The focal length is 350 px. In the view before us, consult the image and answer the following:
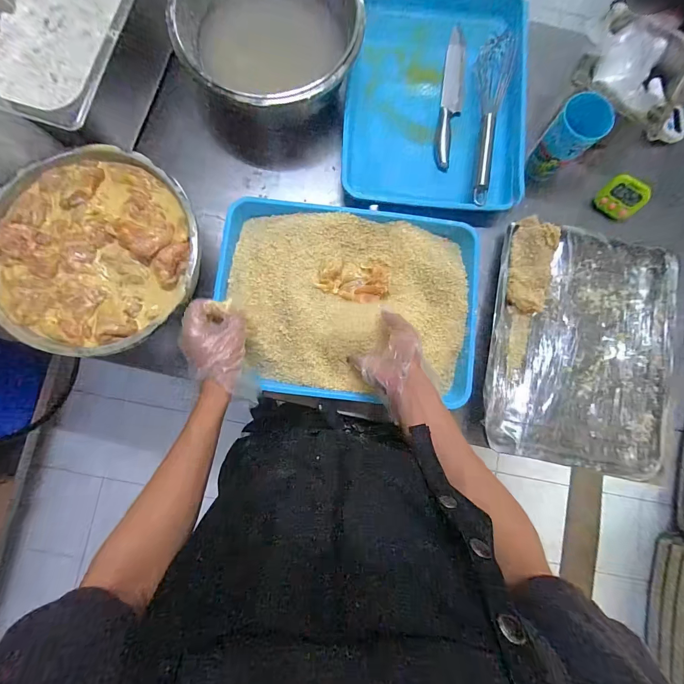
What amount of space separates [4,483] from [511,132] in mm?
1676

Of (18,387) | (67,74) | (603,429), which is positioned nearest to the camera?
(603,429)

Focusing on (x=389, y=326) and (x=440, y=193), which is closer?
(x=389, y=326)

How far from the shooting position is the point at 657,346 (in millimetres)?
547

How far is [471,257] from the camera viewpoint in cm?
55.0

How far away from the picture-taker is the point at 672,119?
1.989ft

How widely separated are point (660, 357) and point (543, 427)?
216 mm

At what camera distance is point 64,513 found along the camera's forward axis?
1364 mm

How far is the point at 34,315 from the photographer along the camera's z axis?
1.510ft

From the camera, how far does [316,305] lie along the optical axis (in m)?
0.54

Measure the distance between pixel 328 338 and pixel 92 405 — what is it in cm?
133.7

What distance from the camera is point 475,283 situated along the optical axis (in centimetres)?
55.0

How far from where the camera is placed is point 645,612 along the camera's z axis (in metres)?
1.23

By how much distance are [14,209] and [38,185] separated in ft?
0.15

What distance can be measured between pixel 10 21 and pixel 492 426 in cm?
103.4

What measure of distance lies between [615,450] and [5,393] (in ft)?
5.07

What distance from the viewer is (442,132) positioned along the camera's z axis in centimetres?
61.0

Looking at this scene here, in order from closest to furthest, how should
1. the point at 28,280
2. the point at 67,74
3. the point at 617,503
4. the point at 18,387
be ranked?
the point at 28,280 → the point at 67,74 → the point at 18,387 → the point at 617,503

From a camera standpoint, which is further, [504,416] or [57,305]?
[504,416]

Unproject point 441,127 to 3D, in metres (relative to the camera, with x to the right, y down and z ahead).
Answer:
(0.177, -0.379, 0.611)

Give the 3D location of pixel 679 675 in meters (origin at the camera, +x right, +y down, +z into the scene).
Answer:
(1.124, 1.112, 1.152)

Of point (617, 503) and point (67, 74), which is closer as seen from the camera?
point (67, 74)

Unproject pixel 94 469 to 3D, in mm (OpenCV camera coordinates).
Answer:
(-1021, 525, 1425)
